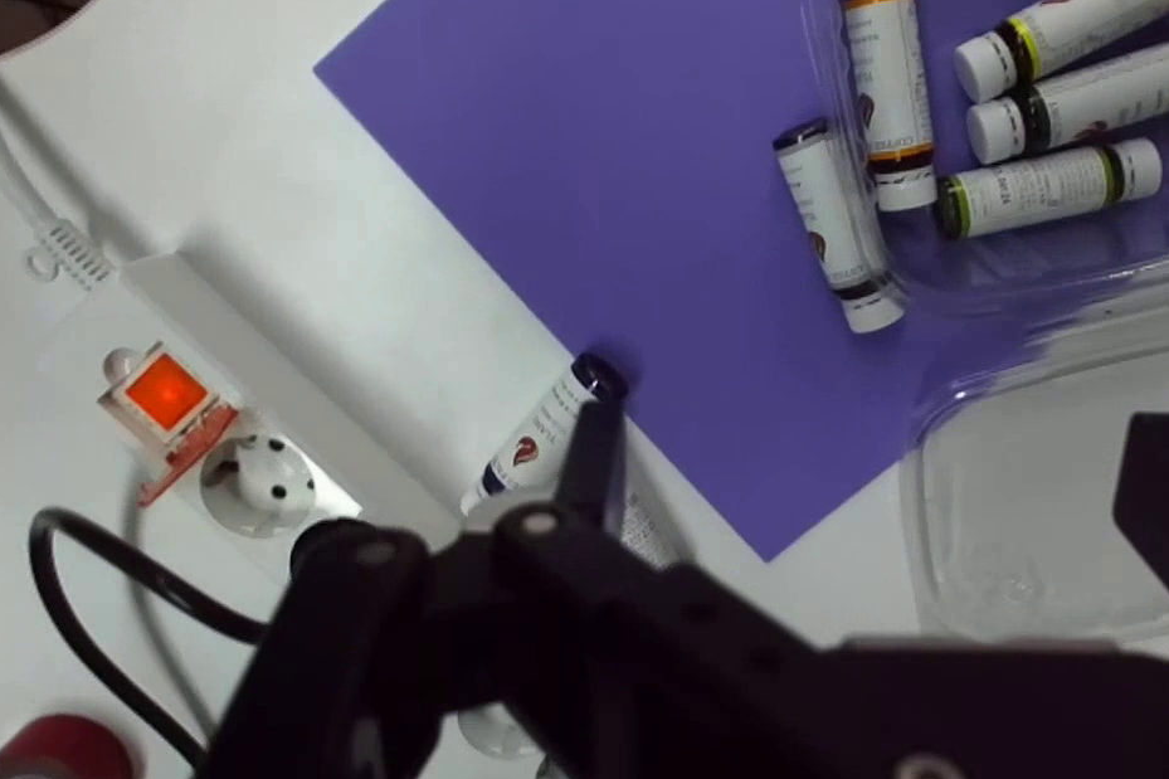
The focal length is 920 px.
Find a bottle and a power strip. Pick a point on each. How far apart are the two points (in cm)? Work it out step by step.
Bottle: pixel (1138, 87), depth ≈ 31.9 cm
Power strip: pixel (243, 442), depth ≈ 33.8 cm
Difference across the image ≈ 34.2 cm
Depth difference = 33.8 - 31.9 = 1.9 cm
Total distance = √(difference across the image² + depth difference²) = √(34.2² + 1.9²) = 34.3 cm
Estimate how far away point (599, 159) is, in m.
0.343
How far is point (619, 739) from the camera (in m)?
0.098
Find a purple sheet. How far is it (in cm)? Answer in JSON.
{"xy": [574, 74], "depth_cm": 33.6}
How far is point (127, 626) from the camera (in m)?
0.381
